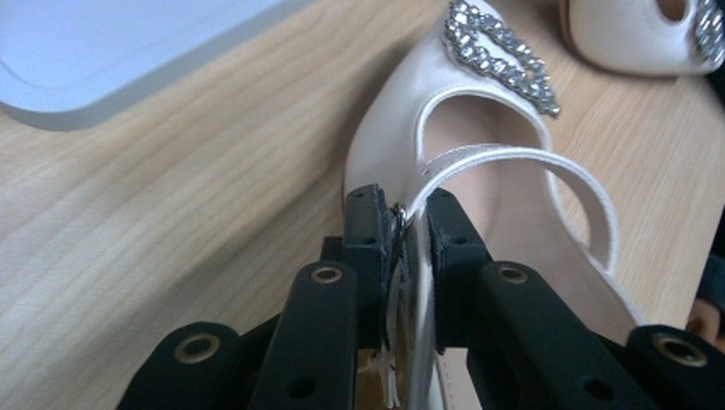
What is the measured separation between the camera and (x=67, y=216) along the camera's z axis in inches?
4.90

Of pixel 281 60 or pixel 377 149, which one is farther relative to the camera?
pixel 281 60

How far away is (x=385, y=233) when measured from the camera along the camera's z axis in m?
0.089

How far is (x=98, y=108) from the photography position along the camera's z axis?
129 millimetres

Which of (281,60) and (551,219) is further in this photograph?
(281,60)

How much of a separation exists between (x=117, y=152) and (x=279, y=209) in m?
0.063

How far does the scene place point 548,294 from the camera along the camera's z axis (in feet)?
0.216

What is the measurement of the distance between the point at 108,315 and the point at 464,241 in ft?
0.375

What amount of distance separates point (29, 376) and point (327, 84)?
0.496 ft

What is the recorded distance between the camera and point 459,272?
79 millimetres

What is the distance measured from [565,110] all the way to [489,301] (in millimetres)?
204

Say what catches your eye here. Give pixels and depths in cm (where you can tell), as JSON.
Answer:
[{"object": "pale matt grained wood table", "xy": [188, 195], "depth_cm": 14.0}, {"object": "smooth satiny cream shoe", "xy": [479, 180]}, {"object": "smooth grey plastic stand", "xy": [120, 52], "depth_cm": 14.1}]

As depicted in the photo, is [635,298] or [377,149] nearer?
[377,149]

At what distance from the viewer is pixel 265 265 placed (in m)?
0.140

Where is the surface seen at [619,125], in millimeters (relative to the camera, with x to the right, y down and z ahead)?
(167, -52, 240)

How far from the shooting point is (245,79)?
0.163 meters

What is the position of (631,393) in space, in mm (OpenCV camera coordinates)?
(34, 24, 47)

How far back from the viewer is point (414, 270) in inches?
3.32
